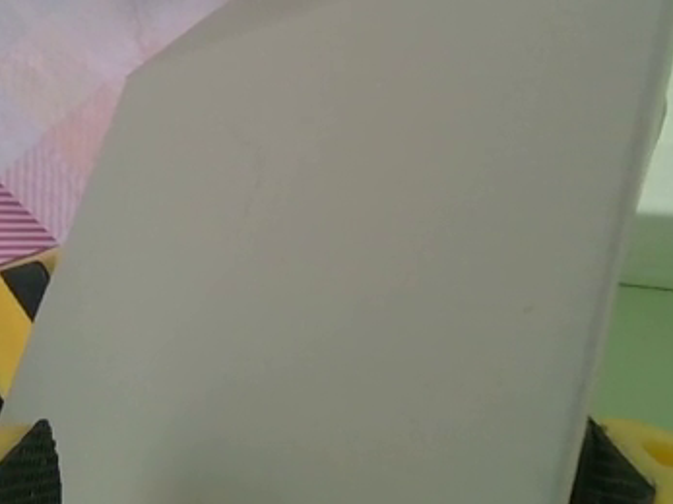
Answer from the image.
[request] Do you think the point at (x=8, y=74) or the upright panel near (x=357, y=287) is closer to the camera?
[reply] the upright panel near (x=357, y=287)
[request] Is the point at (x=542, y=59) nearer than 200 millimeters to the camera or not? (Y/N)
[reply] Y
[request] Identify the one closer to the camera: the point at (x=239, y=183) or the point at (x=565, y=88).
[reply] the point at (x=565, y=88)
[request] Which is further into the scene, the point at (x=586, y=55) or the point at (x=227, y=499)?
[reply] the point at (x=227, y=499)
